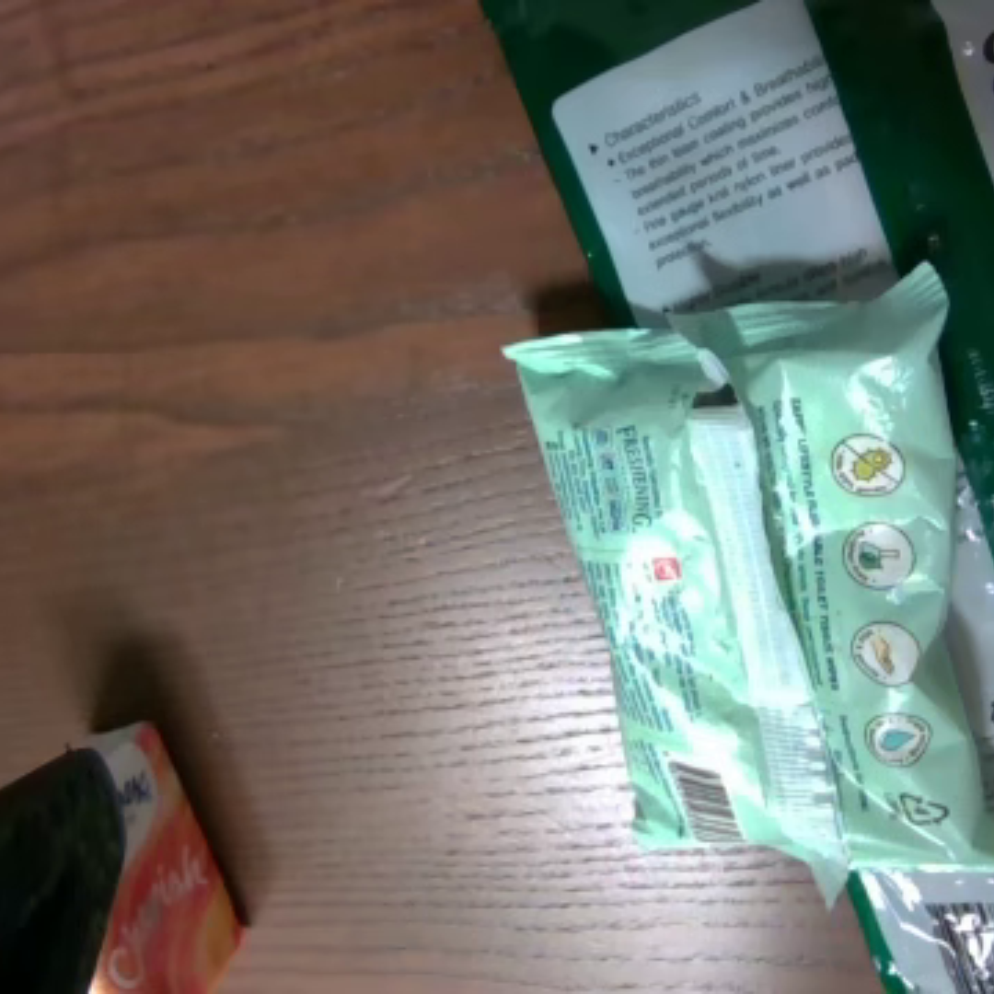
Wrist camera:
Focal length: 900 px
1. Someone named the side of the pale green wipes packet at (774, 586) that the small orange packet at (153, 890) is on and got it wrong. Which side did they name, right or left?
right
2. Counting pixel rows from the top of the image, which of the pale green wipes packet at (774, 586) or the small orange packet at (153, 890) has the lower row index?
the pale green wipes packet
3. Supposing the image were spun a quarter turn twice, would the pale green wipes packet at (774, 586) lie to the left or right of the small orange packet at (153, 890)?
left
